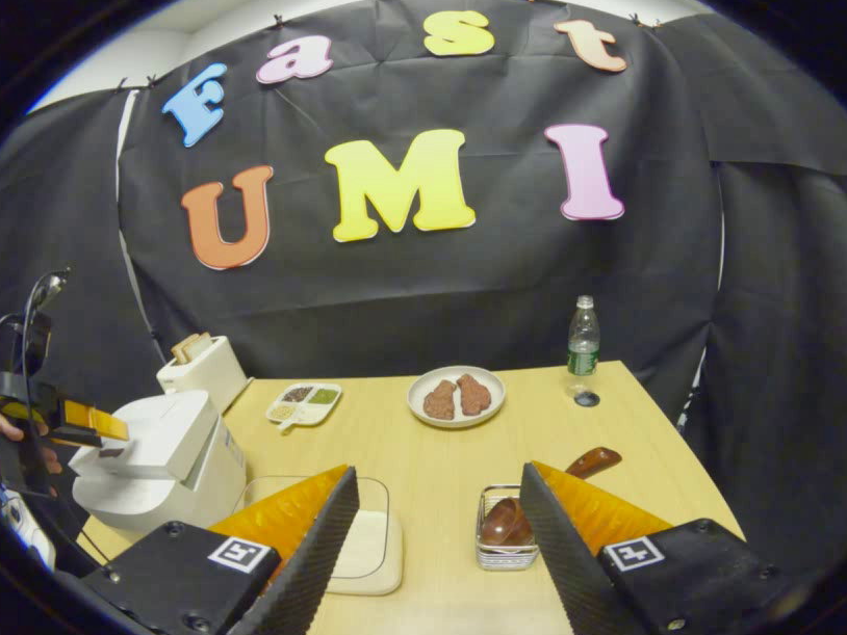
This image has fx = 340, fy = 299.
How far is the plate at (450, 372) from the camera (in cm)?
70.4
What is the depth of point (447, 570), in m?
0.311
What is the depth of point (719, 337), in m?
0.727
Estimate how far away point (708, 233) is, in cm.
68.3
